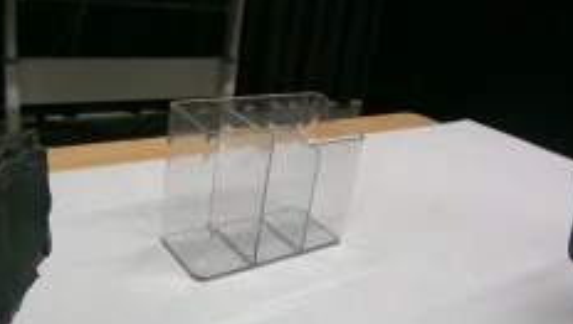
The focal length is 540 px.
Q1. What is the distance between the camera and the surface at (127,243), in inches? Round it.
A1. 14 in

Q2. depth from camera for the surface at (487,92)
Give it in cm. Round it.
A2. 154 cm

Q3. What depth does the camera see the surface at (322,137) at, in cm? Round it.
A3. 42 cm

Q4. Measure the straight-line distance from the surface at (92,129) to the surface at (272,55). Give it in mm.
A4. 924 mm

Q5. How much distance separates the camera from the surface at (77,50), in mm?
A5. 1965 mm

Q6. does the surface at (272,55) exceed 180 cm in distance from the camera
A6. yes

